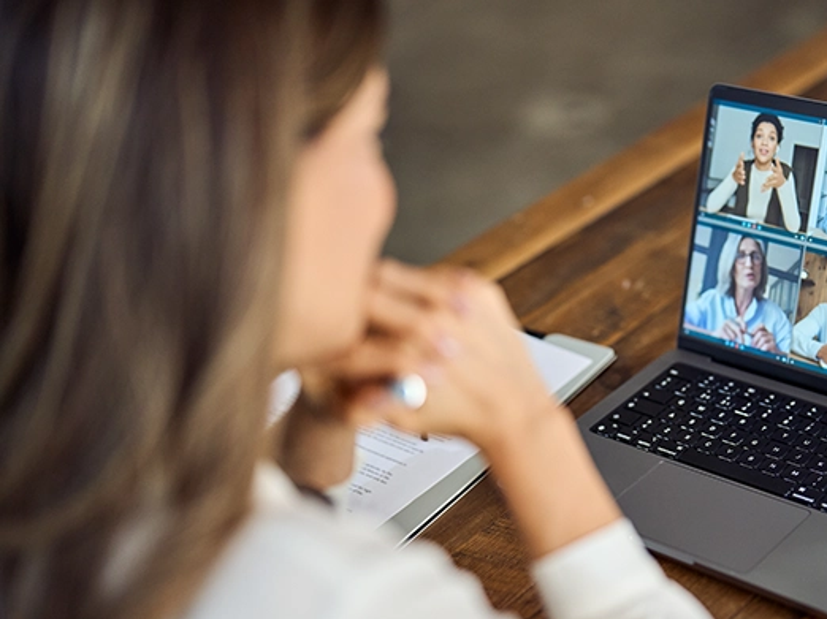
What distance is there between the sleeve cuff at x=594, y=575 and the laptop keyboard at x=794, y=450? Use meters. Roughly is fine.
approx. 0.3 meters
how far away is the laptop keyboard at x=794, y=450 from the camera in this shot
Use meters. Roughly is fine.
approx. 1.4 meters
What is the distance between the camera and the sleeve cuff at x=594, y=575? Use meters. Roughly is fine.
approx. 1.1 meters
